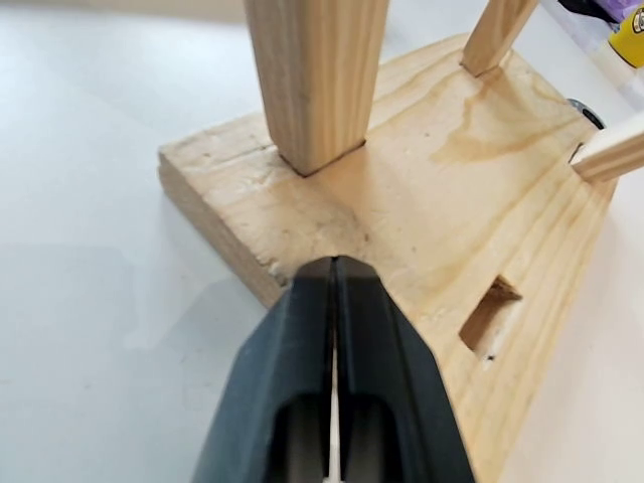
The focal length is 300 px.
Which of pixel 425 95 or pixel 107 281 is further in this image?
pixel 425 95

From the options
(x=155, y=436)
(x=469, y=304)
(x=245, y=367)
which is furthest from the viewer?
(x=469, y=304)

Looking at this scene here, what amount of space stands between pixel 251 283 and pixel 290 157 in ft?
0.157

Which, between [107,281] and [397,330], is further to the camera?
[107,281]

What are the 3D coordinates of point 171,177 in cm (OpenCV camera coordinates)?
(-5.5, -2.7, 10.7)

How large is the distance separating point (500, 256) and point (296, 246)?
9.0 cm

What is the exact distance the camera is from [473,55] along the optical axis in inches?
7.28

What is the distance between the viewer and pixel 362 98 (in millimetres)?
108

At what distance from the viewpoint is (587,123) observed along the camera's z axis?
218 mm

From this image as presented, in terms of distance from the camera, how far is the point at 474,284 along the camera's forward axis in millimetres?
121

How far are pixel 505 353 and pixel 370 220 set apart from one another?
2.77 inches

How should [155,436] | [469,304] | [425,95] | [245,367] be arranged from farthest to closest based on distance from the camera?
1. [425,95]
2. [469,304]
3. [155,436]
4. [245,367]

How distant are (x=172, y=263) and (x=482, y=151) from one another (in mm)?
152

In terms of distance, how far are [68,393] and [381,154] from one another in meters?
0.136

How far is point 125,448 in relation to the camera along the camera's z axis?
0.088 metres

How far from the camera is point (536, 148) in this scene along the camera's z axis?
176mm

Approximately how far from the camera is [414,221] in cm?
12.2

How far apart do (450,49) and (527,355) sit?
0.184 m

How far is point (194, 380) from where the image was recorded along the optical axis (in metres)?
0.100

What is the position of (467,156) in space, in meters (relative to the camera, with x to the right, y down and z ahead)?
(0.068, -0.048, 0.149)

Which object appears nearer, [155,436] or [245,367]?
[245,367]

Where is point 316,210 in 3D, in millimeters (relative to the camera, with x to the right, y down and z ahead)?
(-4, -16, 110)

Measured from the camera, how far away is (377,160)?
12.9cm
